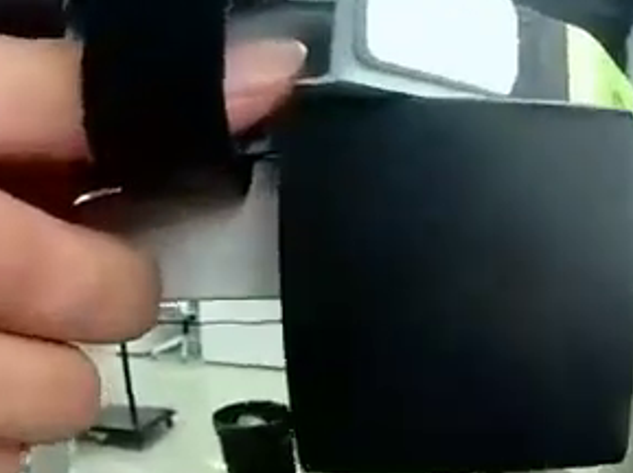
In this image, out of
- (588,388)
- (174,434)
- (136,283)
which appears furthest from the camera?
(174,434)

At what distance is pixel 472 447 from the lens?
0.184ft

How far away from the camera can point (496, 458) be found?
55mm

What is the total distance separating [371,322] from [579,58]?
0.237 feet

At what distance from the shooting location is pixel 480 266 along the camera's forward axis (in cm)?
5.7

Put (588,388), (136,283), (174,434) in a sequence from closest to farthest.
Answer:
1. (588,388)
2. (136,283)
3. (174,434)

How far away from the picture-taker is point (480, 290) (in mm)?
57

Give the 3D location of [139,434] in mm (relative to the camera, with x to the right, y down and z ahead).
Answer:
(-831, 780, 1799)

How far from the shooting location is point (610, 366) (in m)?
0.051

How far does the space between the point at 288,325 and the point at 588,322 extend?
0.135ft

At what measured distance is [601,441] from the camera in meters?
0.051

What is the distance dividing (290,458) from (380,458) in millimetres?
1396

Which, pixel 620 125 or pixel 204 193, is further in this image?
pixel 204 193

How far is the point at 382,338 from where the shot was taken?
6.0 cm

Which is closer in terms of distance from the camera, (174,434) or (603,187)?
(603,187)

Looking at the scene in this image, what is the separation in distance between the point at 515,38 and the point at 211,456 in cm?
183.2

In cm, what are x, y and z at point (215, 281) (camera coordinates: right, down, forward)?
(-1.8, 0.7, 8.2)

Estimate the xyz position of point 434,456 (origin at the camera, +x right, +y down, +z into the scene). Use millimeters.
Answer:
(15, 31, 58)

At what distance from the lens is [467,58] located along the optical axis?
0.065m

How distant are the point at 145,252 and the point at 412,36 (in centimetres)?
6.0

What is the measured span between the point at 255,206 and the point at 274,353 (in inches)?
107.08

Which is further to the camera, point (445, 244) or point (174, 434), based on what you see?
point (174, 434)

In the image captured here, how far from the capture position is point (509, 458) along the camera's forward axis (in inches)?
2.15
